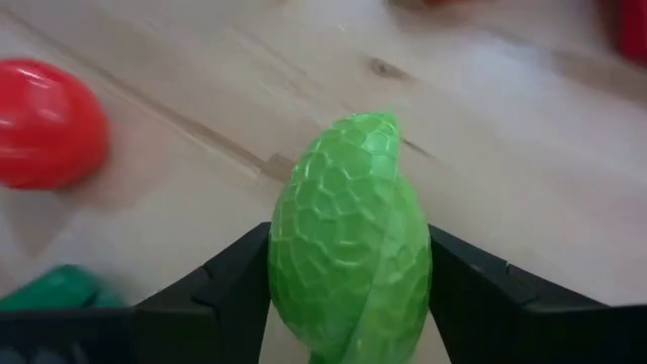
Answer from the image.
Comparing how far the spot at pixel (x=381, y=288) and the spot at pixel (x=221, y=183) are from the camera, the farther is the spot at pixel (x=221, y=183).
Comparing how far the spot at pixel (x=504, y=117) and the spot at pixel (x=599, y=290) are from the camera, the farther is the spot at pixel (x=504, y=117).
The actual distance between the spot at pixel (x=221, y=183) and the spot at pixel (x=619, y=40) is close to 19 centimetres.
A straight line from the spot at pixel (x=367, y=25) to the spot at pixel (x=504, y=117) would be 8 centimetres long.
The spot at pixel (x=619, y=40) has a depth from the camera of 15 centimetres.
Relative to the camera, the spot at pixel (x=221, y=132) sits at a depth of 16 centimetres.
